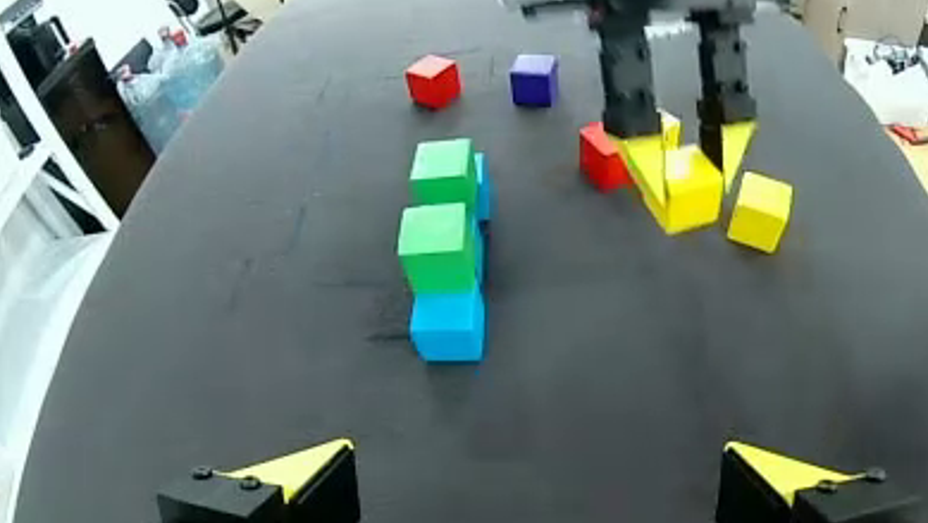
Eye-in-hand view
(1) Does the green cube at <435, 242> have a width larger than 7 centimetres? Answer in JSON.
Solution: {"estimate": false}
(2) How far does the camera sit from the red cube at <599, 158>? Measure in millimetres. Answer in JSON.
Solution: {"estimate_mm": 302}
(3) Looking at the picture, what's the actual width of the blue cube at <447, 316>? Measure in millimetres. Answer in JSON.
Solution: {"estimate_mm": 34}
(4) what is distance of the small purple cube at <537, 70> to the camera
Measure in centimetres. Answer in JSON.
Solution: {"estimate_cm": 35.7}
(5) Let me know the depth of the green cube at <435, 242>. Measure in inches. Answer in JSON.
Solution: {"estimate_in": 8.7}
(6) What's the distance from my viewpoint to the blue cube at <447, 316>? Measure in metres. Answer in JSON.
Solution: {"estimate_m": 0.230}
